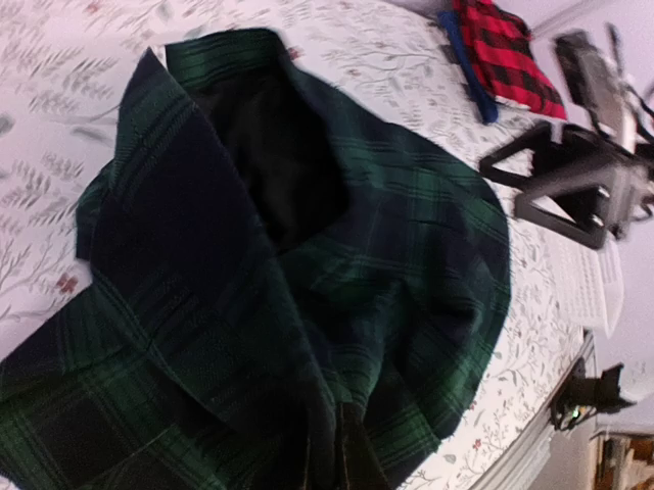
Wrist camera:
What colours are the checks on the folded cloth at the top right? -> Red and black
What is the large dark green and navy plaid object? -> It is a piece of plaid fabric, possibly a garment.
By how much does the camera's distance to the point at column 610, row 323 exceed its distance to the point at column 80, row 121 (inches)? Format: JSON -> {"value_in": 11.3}
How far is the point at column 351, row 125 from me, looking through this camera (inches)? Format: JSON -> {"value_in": 12.0}
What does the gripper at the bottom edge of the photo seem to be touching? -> The dark plaid fabric
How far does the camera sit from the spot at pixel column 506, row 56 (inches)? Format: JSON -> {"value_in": 18.4}
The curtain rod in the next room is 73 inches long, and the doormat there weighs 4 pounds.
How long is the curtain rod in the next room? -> The curtain rod in the next room is 73 inches long.
